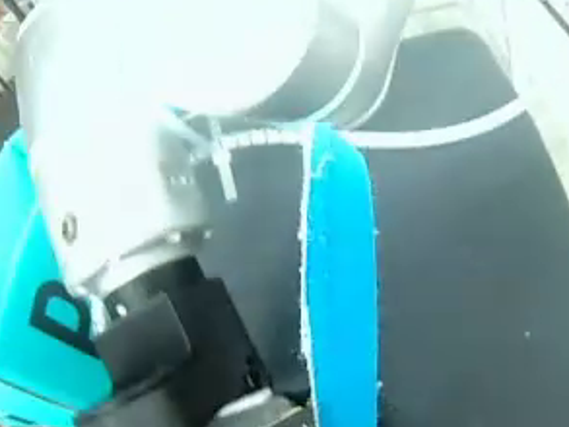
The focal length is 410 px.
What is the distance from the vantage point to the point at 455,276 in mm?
269

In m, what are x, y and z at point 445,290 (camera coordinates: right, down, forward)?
(0.112, 0.053, 0.267)

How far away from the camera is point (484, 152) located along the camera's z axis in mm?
319

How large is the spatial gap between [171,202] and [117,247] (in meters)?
0.034

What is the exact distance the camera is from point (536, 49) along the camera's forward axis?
4.385 feet

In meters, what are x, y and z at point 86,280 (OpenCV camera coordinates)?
(-0.100, 0.030, 0.187)

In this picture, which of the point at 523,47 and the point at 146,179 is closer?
the point at 146,179

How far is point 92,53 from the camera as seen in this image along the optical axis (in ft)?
0.650

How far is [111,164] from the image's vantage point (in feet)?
0.623

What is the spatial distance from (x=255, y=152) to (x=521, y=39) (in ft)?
3.199

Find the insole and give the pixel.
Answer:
(338, 286)

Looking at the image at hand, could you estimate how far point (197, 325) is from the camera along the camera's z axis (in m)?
0.193

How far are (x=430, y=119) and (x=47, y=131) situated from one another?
12.64 inches

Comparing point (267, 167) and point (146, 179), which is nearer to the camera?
point (146, 179)

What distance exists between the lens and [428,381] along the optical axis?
23.6 cm

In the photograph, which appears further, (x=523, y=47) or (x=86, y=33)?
(x=523, y=47)

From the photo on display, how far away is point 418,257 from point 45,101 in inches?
10.66

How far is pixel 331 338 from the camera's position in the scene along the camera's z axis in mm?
69
